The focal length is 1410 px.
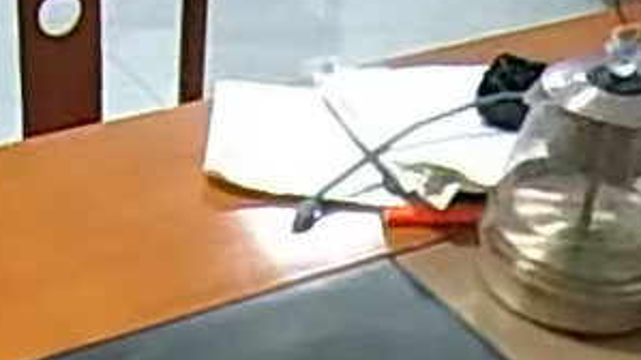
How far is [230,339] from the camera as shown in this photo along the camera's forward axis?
2.911ft

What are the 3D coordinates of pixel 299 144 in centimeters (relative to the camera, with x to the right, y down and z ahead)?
(-1.7, -2.7, 108.3)

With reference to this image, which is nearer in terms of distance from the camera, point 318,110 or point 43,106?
point 318,110

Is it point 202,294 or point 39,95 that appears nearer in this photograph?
point 202,294

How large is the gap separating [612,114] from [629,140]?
2.0 cm

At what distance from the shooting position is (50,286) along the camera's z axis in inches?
35.64

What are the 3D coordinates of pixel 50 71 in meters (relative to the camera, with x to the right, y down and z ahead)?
(-0.294, -0.118, 1.510)

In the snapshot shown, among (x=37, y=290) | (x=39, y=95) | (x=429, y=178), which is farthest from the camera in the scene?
(x=39, y=95)

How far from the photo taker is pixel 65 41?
1489 mm

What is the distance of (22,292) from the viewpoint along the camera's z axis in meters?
0.900

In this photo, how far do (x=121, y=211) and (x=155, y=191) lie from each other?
34mm

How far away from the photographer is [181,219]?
989mm

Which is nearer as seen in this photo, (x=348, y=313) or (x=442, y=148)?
(x=348, y=313)

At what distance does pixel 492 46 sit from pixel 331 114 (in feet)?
0.685

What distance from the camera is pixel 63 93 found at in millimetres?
1535

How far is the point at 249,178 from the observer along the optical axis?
40.68 inches

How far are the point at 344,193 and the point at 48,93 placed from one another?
0.593m

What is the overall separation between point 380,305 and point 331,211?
0.330ft

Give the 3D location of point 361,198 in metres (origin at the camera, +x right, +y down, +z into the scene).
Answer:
(0.030, 0.013, 1.045)

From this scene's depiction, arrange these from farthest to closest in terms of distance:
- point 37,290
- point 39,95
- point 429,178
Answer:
point 39,95 → point 429,178 → point 37,290

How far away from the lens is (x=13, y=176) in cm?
99.8

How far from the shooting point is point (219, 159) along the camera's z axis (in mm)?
1045

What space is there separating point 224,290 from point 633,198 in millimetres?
275
